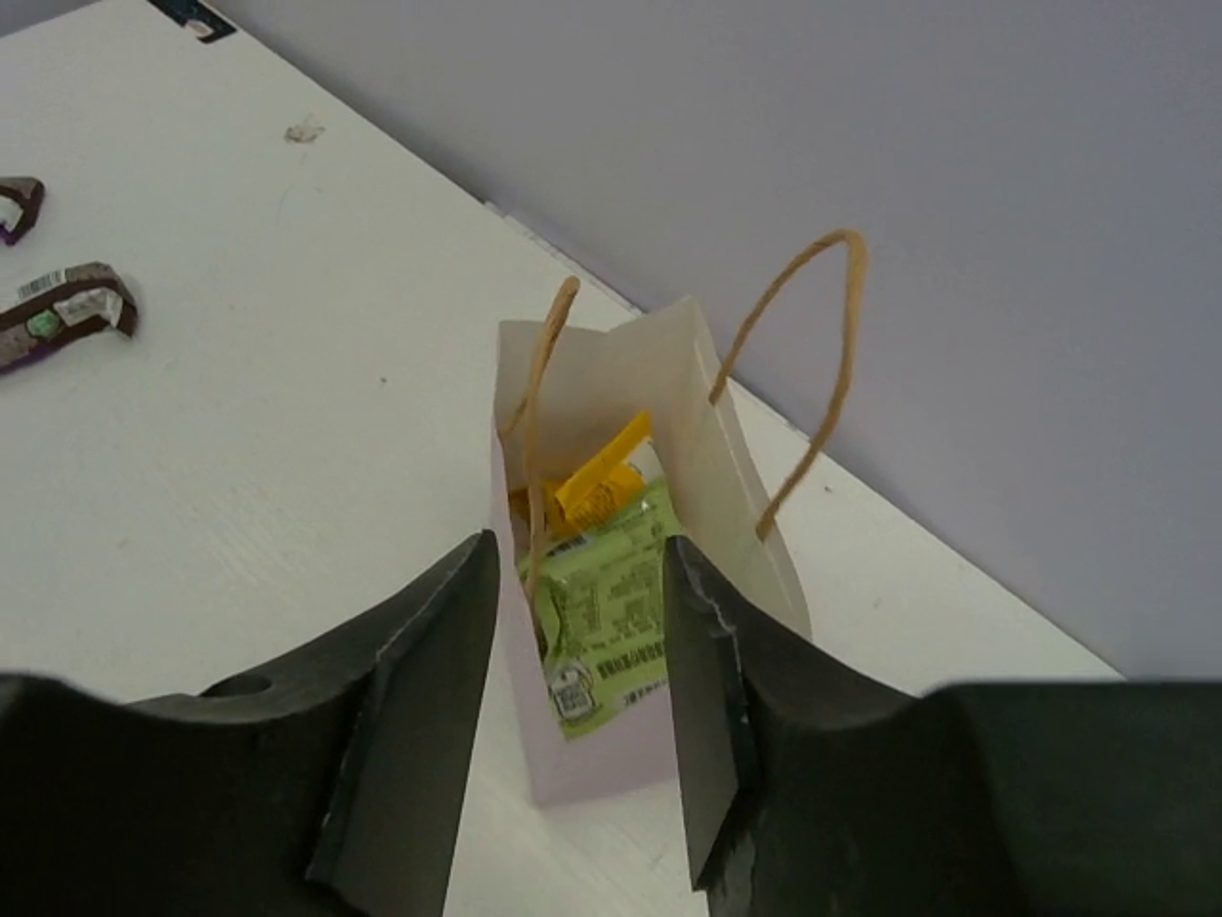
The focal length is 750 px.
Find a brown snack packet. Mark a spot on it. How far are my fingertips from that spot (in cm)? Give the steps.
Where the fingertips would meet: at (579, 553), depth ≈ 14.9 cm
Brown snack packet: at (73, 304), depth ≈ 48.0 cm
Ahead = object depth - fingertip depth = 48.0 - 14.9 = 33.1 cm
Right of the fingertips ≈ -34.3 cm
Down from the fingertips ≈ -12.4 cm
Straight-line distance = √(ahead² + right² + down²) = √(33.1² + (-34.3)² + (-12.4)²) = 49.3 cm
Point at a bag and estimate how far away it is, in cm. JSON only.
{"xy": [569, 383], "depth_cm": 29.3}
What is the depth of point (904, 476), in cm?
48.2
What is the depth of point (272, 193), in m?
0.581
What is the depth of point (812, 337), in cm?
46.6
